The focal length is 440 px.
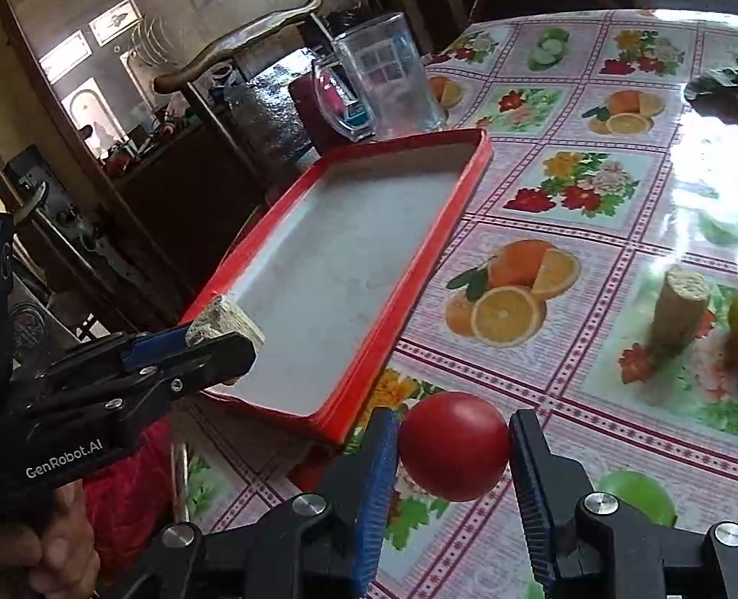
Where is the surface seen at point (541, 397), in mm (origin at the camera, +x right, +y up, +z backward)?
(84, -49, -204)

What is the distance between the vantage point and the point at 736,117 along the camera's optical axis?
270 mm

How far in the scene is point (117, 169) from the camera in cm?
119.9

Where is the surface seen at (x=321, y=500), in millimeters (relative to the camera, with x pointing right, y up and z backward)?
(-11, -39, -81)

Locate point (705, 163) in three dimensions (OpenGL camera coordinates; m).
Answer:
(0.253, 0.109, -0.258)

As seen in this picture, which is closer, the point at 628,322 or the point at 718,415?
the point at 718,415

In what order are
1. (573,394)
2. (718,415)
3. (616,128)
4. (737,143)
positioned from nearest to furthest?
(718,415)
(573,394)
(737,143)
(616,128)

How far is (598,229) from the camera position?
26.4 cm

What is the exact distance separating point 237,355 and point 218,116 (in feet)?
2.599

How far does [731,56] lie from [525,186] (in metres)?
0.310

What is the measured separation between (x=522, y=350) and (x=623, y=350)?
0.181 ft

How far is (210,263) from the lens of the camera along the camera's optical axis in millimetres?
1366

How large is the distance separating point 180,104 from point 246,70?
0.665 m

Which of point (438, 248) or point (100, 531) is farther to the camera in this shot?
point (100, 531)

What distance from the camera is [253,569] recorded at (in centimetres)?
6.3

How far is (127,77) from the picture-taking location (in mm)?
3820

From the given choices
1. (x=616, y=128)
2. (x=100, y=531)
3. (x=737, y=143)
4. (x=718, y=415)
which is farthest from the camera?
(x=100, y=531)

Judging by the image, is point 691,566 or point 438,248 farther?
point 438,248

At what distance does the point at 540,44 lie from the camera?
0.469 metres

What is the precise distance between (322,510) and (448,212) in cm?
26.0

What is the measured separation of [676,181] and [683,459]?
0.216 m

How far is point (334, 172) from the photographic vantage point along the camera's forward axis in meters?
0.491

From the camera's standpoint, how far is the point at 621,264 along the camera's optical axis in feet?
0.775
